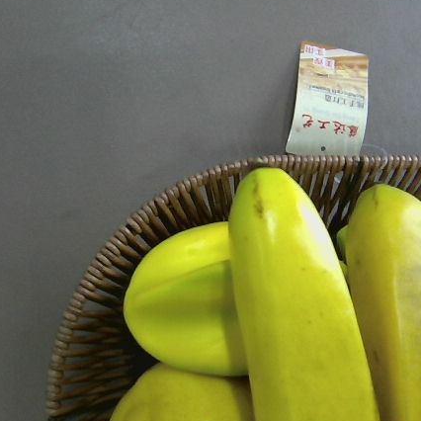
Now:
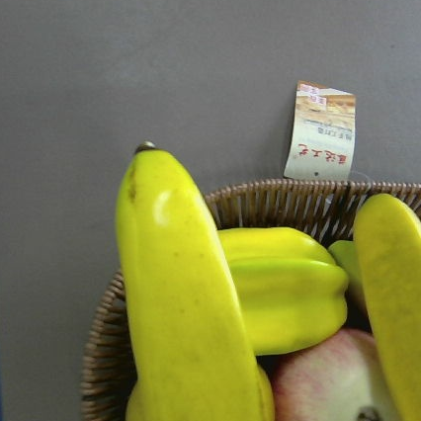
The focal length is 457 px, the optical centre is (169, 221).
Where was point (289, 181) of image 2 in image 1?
[290, 158]
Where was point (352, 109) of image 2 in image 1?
[364, 72]
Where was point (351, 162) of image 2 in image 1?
[363, 133]
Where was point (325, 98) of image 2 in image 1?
[333, 60]
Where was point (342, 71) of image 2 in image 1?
[352, 29]
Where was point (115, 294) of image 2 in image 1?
[84, 296]
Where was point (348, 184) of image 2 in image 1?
[360, 159]
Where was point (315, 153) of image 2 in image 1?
[322, 124]
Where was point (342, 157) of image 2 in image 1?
[353, 128]
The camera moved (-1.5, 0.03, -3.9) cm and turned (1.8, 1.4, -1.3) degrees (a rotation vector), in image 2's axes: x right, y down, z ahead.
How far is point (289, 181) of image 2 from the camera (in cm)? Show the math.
In image 1: (290, 158)
Lens distortion: small
Corrected for the turn = (290, 158) rotated by (-1.8, -1.4, 1.3) degrees = (279, 176)
Parallax in x = 279 - 289 = -10 px
Pixels from centre = 279 - 169 = 110 px
Depth = (focal length * move right - pixels from centre * move ahead) / parallax = (457 * (-1.5) - 110 * (-3.9)) / (-10) = (-685.5 - (-429)) / (-10) = -256.5 / (-10) = 25.6 cm
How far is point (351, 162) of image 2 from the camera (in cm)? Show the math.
In image 1: (363, 133)
Lens distortion: small
Corrected for the turn = (363, 133) rotated by (-1.8, -1.4, 1.3) degrees = (351, 153)
Parallax in y = 153 - 162 = -9 px, too small to triangulate
Depth: about 30.4 cm
